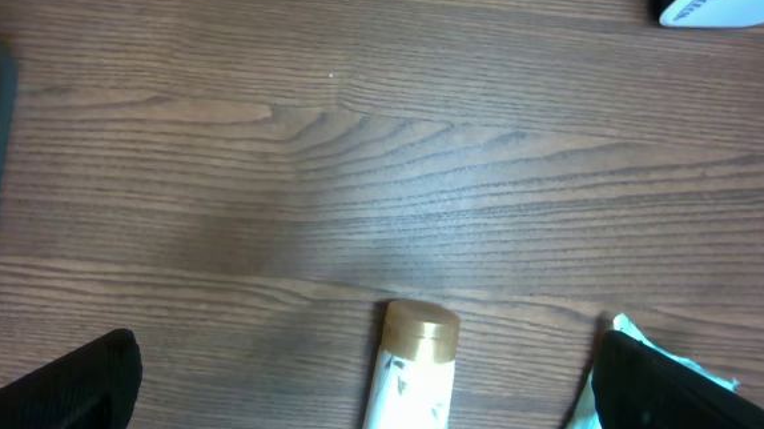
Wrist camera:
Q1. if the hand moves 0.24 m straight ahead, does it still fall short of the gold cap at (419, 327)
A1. no

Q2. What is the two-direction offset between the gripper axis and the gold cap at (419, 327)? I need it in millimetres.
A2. right 36, then down 109

